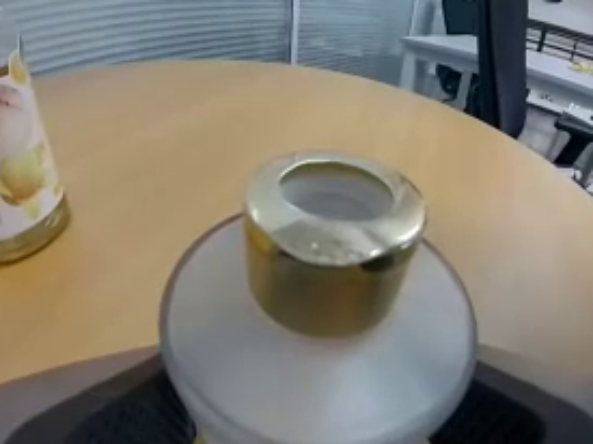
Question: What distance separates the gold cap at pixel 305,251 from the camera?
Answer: 4.5 centimeters

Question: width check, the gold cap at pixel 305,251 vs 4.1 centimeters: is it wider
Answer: nope

